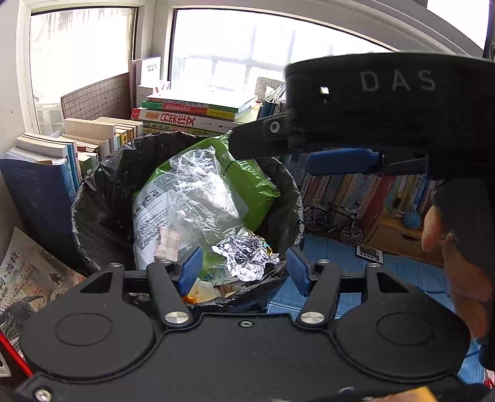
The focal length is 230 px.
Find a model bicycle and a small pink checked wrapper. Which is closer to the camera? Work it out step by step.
Model bicycle: at (334, 220), depth ≈ 54.7 cm
Small pink checked wrapper: at (167, 244), depth ≈ 24.4 cm
Compare the depths: 24.4 < 54.7
Closer: small pink checked wrapper
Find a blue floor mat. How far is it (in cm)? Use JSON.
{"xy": [340, 254], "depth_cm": 52.2}
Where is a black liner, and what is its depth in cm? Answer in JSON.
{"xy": [93, 192], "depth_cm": 24.1}
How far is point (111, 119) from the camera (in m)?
0.453
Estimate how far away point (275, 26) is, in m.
0.559
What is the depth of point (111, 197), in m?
0.280
